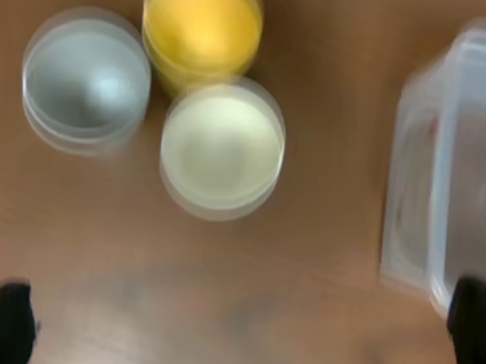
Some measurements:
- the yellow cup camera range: 285 mm
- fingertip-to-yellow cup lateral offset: left by 21 mm
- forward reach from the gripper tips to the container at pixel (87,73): 230 mm
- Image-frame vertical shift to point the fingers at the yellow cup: up
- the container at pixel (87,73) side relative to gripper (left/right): left
